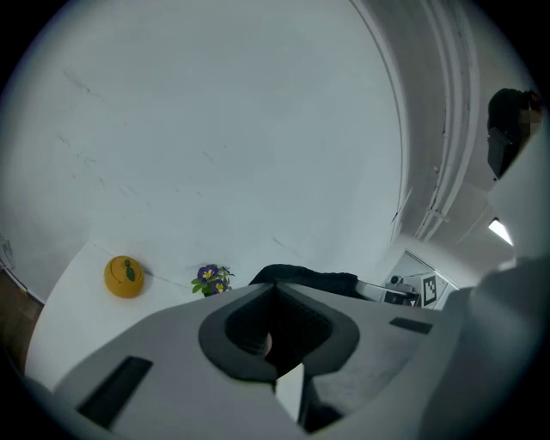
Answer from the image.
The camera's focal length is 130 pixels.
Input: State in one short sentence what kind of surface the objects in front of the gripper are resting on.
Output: They are resting on a smooth white surface that looks like a tabletop.
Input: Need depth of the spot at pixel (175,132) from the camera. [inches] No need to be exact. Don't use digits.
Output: Eight inches.
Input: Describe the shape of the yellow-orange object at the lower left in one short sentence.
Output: It is round, like a ball.
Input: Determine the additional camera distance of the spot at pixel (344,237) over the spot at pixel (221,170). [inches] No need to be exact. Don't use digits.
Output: Seventeen inches.
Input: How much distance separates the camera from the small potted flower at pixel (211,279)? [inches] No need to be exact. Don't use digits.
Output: Thirteen inches.
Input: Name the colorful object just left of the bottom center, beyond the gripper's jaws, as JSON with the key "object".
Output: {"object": "flowers"}
